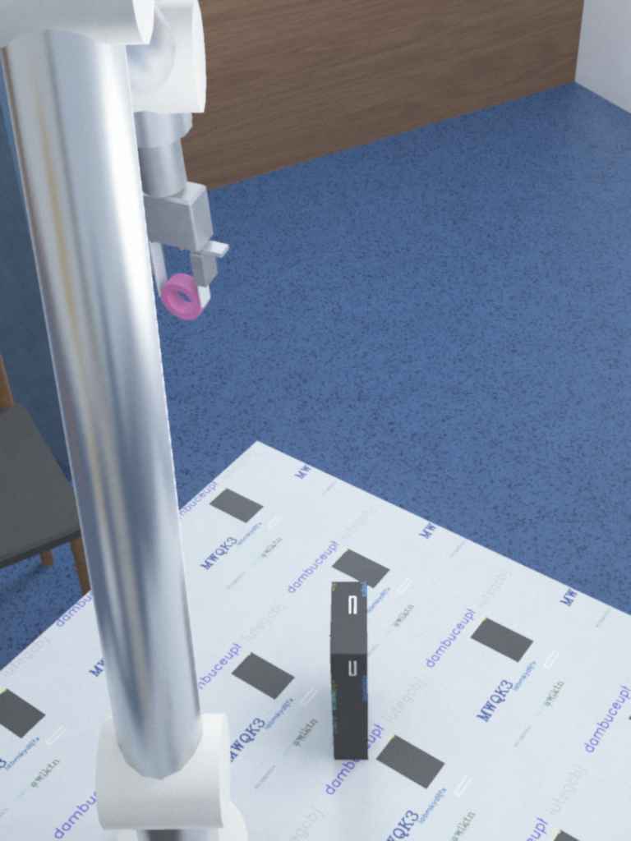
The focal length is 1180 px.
camera range to the box at column 349, row 669: 115 cm.
farther item, the point at column 433, row 712 vs the point at column 134, row 51: The point at column 433, row 712.
the box at column 349, row 669 → the point at column 433, row 712 length: 19 cm.
the point at column 329, row 201 z distance from camera: 381 cm.
closer to viewer the point at column 438, row 249 vs the point at column 560, row 788: The point at column 560, row 788.
